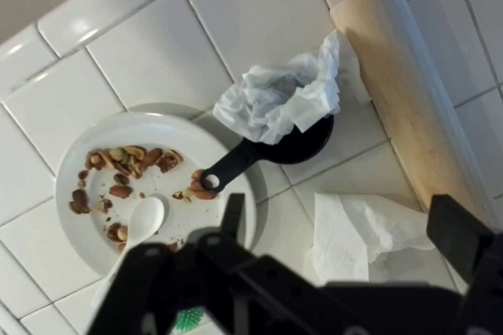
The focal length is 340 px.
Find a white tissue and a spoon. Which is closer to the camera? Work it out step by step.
White tissue: pixel (267, 103), depth ≈ 27.6 cm
Spoon: pixel (143, 226), depth ≈ 37.1 cm
Comparison: 27.6 < 37.1
Closer: white tissue
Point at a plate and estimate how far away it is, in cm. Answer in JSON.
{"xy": [147, 130], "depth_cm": 33.6}
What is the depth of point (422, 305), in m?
0.089
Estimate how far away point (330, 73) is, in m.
0.265
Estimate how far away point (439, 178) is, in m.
0.305
